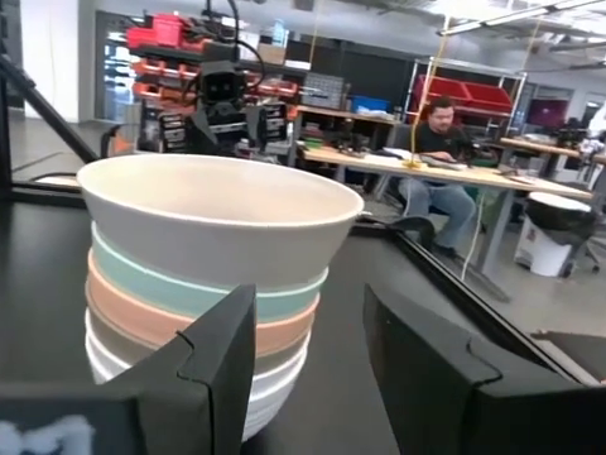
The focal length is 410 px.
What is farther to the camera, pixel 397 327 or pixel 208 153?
pixel 208 153

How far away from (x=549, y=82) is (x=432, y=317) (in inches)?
218.47

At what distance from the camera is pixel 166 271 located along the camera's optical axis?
19.7 centimetres

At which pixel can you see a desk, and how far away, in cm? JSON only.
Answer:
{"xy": [467, 173], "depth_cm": 262.7}

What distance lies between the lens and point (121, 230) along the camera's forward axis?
0.19 m

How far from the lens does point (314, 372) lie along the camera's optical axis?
1.278 feet

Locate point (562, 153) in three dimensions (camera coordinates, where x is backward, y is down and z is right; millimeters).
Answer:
(-3431, -594, 2073)

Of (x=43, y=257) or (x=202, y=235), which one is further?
(x=43, y=257)

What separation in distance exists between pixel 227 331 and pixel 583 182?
4048 mm

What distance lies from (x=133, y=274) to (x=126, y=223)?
0.03m

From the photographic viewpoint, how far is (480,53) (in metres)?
4.60

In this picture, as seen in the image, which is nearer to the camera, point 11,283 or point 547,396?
point 547,396

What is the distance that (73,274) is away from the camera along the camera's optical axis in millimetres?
469

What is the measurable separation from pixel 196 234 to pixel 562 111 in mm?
4762

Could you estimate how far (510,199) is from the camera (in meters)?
2.97

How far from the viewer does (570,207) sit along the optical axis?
294.3 cm

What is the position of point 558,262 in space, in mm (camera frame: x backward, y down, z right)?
(-3451, 281, 2056)

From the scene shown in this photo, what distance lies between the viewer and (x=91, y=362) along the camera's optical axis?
0.771 ft
